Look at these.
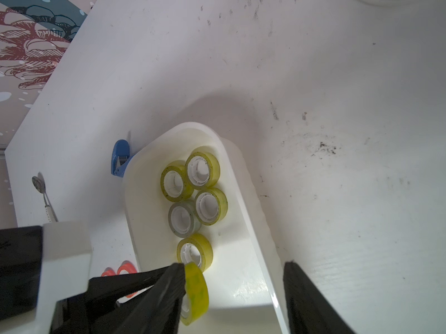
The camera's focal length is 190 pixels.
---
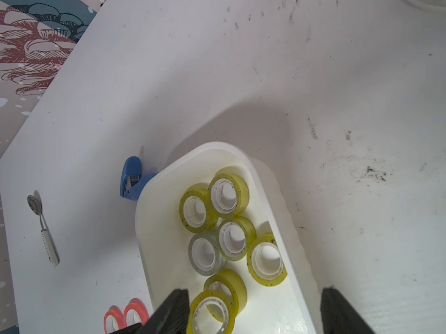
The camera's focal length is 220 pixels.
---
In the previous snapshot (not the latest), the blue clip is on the left.
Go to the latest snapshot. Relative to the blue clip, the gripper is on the right.
